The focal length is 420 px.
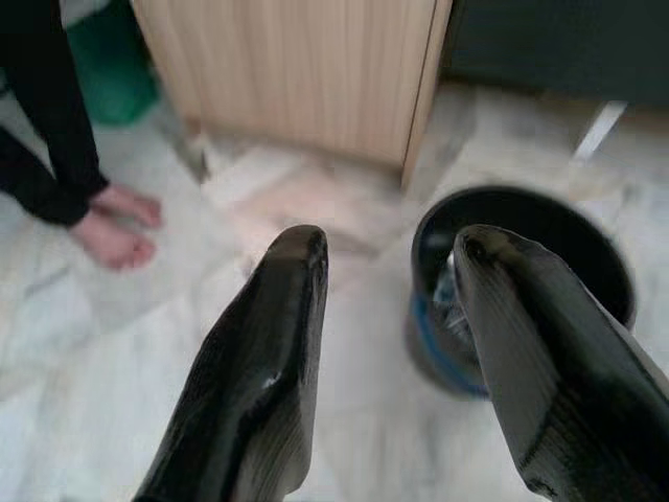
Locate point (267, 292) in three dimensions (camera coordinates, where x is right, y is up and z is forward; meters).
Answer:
(-0.011, -0.007, 0.067)

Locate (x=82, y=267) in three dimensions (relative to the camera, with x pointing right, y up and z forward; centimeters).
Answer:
(-54.7, -4.6, 90.8)

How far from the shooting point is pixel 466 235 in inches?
3.65

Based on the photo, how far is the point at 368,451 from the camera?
2.387 feet

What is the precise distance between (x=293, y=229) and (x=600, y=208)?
1078 millimetres

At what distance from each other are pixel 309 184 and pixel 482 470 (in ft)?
2.223

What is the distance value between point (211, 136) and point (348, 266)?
51.1cm

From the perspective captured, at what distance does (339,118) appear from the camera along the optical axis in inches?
33.87

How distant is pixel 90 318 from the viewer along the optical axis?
853 mm

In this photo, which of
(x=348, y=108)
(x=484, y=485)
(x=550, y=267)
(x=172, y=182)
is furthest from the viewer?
(x=172, y=182)

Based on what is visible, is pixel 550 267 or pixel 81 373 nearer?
pixel 550 267

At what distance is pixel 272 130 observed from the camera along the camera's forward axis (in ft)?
3.129

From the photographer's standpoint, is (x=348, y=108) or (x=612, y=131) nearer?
(x=348, y=108)

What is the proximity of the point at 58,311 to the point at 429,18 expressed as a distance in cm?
88.3

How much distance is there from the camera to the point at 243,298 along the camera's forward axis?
68mm

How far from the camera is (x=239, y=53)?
802 mm

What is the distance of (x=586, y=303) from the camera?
0.210 feet

